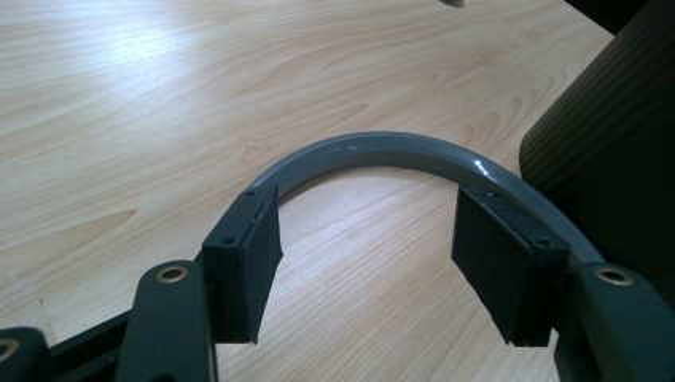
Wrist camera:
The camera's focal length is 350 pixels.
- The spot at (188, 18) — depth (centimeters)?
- The spot at (188, 18) has a depth from the camera of 27.1cm.
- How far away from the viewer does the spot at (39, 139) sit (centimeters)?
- Looking through the camera, the spot at (39, 139) is about 18.3cm away.
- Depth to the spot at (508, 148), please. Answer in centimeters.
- The range from the camera to the spot at (508, 148) is 29.2cm.
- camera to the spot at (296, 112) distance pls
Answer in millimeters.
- The depth of the spot at (296, 112) is 247mm.
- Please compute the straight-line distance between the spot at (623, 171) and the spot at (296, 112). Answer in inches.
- As the crow flies, the spot at (623, 171) to the spot at (296, 112) is 8.3in.
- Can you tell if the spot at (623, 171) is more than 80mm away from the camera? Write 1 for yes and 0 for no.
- 1
